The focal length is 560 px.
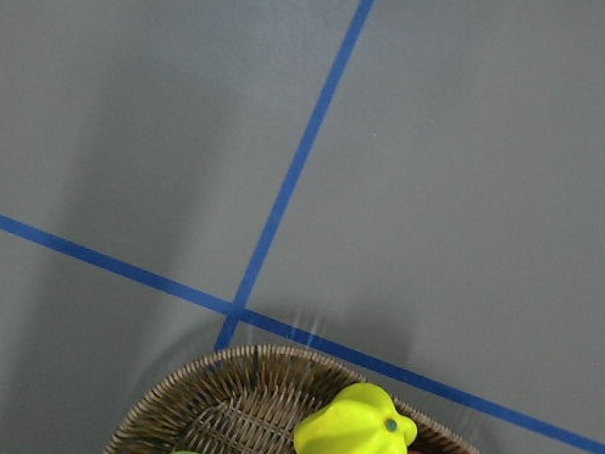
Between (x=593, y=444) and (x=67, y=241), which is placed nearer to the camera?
(x=67, y=241)

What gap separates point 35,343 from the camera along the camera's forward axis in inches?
16.45

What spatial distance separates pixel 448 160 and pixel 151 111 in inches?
9.40

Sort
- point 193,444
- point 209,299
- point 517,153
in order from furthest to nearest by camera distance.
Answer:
point 517,153 > point 209,299 > point 193,444

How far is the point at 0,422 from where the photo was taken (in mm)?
414

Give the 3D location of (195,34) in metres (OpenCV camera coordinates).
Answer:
(-0.084, -0.151, 0.434)

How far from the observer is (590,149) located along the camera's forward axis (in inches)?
18.56

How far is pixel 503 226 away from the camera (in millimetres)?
462

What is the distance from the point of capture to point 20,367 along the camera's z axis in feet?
1.365

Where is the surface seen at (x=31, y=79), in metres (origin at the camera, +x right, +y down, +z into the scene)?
(-0.207, -0.112, 0.419)

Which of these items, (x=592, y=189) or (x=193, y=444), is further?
(x=592, y=189)

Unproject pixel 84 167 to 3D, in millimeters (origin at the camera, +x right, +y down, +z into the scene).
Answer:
(-166, -45, 423)

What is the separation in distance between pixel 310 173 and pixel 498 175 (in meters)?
0.154

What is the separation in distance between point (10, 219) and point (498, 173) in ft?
1.257

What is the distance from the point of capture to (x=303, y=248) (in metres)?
0.443

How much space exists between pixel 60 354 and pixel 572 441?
0.409m

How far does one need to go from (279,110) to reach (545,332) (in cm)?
28.0

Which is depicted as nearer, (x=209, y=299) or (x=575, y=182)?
(x=209, y=299)

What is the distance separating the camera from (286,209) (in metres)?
0.441

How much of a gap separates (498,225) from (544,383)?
0.133 m

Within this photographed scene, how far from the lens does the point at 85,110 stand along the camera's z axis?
42.4cm

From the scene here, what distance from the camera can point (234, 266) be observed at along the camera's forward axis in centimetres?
43.6

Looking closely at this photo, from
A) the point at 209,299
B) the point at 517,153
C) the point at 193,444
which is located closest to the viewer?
the point at 193,444
